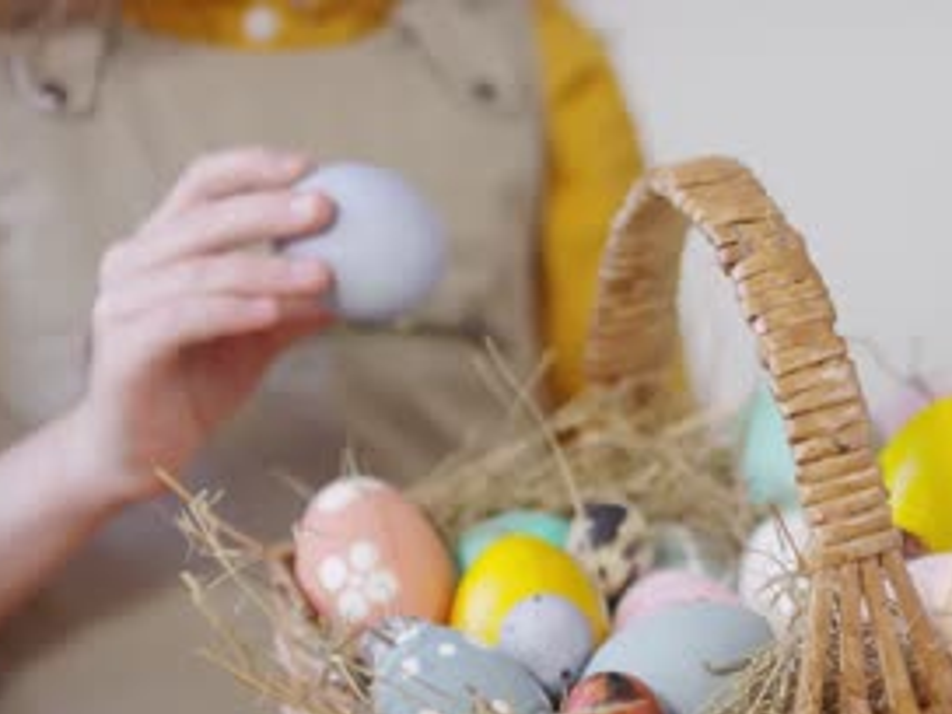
Checking: how far is the pink egg at (x=372, y=558) from the patterned egg at (x=687, y=656) (metres)? ~0.126 m
How far from the egg with polka dots at (x=449, y=684) is the green egg at (x=509, y=526) (metres)? ~0.152 m
I'd like the distance from the camera to the egg with polka dots at (x=449, y=684). (Unit: metres) ~0.777 m
What is the distance between the surface at (x=285, y=201) and the surface at (x=40, y=1), measured point to point (metres)? ~0.177 m
Which has the larger distance to the camera, the green egg at (x=509, y=526) or the patterned egg at (x=687, y=656)? the green egg
Is the surface at (x=435, y=407) nearer the camera than the surface at (x=285, y=201), or is it the reverse? the surface at (x=285, y=201)
